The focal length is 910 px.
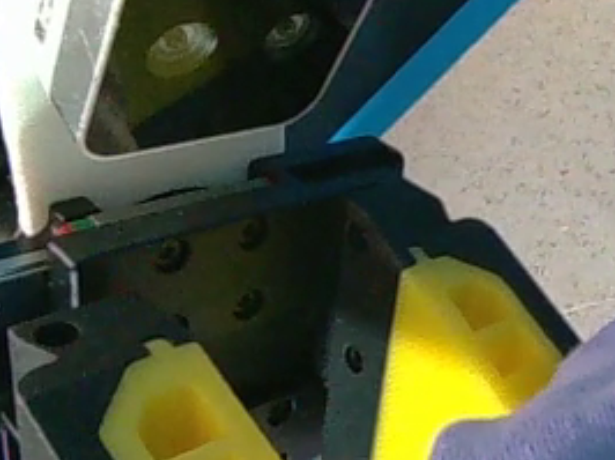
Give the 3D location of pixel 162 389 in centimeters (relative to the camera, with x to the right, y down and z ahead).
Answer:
(-2.0, 2.2, 13.2)

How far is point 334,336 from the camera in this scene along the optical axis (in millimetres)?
186

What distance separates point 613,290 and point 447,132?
0.221 m

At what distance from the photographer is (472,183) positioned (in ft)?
1.835

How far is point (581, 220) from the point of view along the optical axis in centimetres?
46.7

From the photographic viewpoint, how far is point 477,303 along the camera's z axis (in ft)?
0.538

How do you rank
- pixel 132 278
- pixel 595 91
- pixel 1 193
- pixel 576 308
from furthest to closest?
pixel 595 91 → pixel 576 308 → pixel 1 193 → pixel 132 278

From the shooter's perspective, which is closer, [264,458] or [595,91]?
[264,458]

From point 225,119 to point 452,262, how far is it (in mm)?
48

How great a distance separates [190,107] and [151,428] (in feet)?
0.165

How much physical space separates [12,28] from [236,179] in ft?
0.170

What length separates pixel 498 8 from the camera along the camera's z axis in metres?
0.677

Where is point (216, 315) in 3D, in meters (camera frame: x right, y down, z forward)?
(-0.016, 0.016, 0.170)

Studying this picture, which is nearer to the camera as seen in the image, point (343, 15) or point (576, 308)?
point (343, 15)

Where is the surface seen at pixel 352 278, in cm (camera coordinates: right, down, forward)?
(0.9, 0.9, 17.7)

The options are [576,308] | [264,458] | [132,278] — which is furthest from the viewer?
[576,308]

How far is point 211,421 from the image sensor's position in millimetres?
130

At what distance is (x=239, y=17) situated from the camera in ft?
0.446

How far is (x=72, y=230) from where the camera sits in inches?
6.35

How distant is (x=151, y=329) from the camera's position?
5.59 inches

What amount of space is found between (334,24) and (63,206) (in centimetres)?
5.9

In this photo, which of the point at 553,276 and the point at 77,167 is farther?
the point at 553,276

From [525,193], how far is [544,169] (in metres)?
0.017
